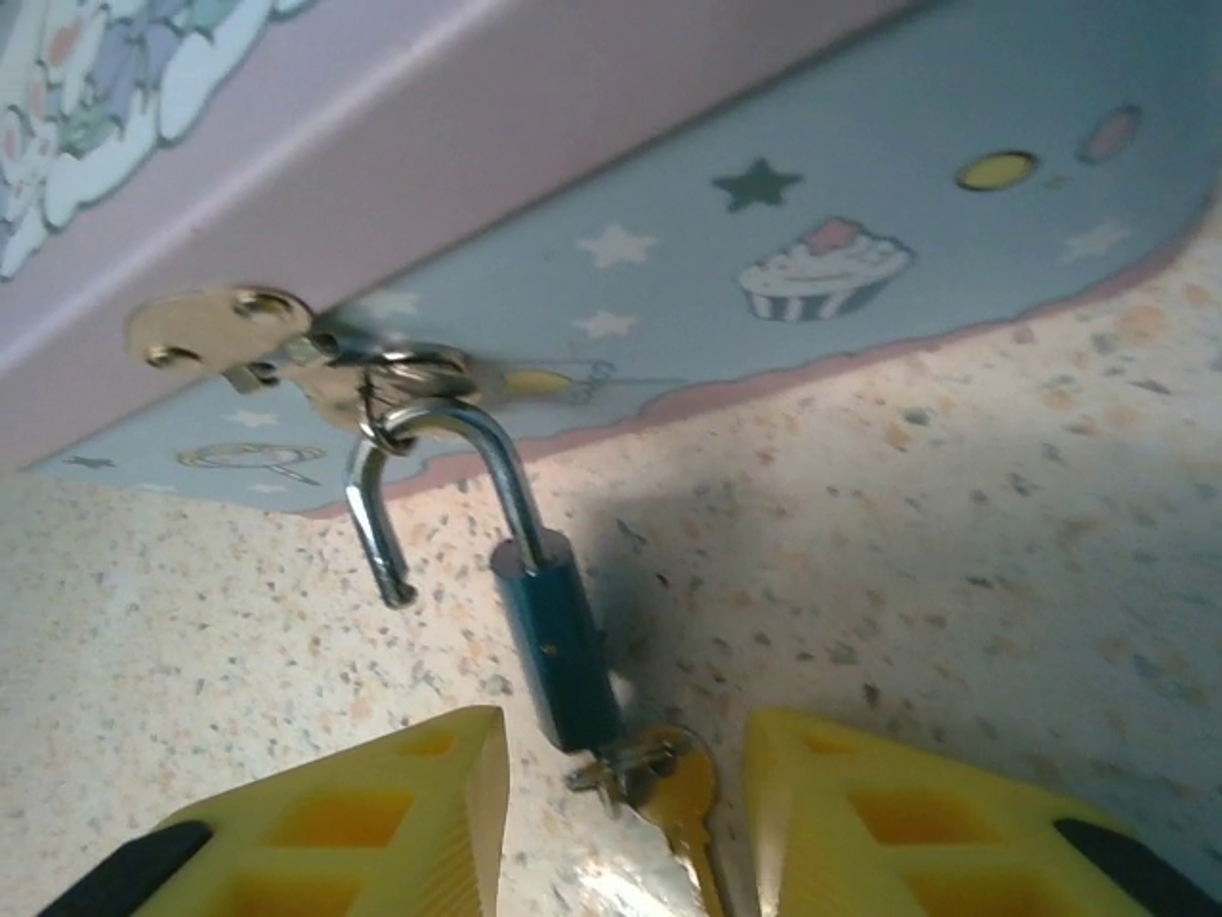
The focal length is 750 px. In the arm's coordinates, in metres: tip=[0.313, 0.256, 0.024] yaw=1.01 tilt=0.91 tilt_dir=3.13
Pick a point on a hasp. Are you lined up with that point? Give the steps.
Hasp: at (289, 344)
Where the gripper would land, going straight down: (674, 737)
Gap right in the image ≈ -0.014 m
Gap up in the image ≈ 0.041 m
Image right, in the arm's axes = (cos(yaw), sin(yaw)) = (cos(1.01), sin(1.01)) = (0.532, 0.847)
Image up, in the arm's axes = (-sin(yaw), cos(yaw)) = (-0.847, 0.532)
Move = gap right × image right + gap up × image up = -0.014 × (0.532, 0.847) + 0.041 × (-0.847, 0.532) = (-0.042, 0.010) m
Target = tip + move = (0.313, 0.256) + (-0.042, 0.010) = (0.271, 0.266) m
Distance to move = √((-0.042)² + 0.010²) = 0.043 m
Lined up (within 0.02 m)? 0.043 ≥ 0.02, so no
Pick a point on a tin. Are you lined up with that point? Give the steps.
Tin: at (860, 172)
Where the gripper would land, going straight down: (674, 737)
Gap right in the image ≈ 0.042 m
Gap up in the image ≈ 0.049 m
Image right, in the arm's axes = (cos(yaw), sin(yaw)) = (cos(1.01), sin(1.01)) = (0.532, 0.847)
Image up, in the arm's axes = (-sin(yaw), cos(yaw)) = (-0.847, 0.532)
Move = gap right × image right + gap up × image up = 0.042 × (0.532, 0.847) + 0.049 × (-0.847, 0.532) = (-0.019, 0.062) m
Target = tip + move = (0.313, 0.256) + (-0.019, 0.062) = (0.294, 0.318) m
Distance to move = √((-0.019)² + 0.062²) = 0.065 m
Lined up (within 0.02 m)? 0.065 ≥ 0.02, so no
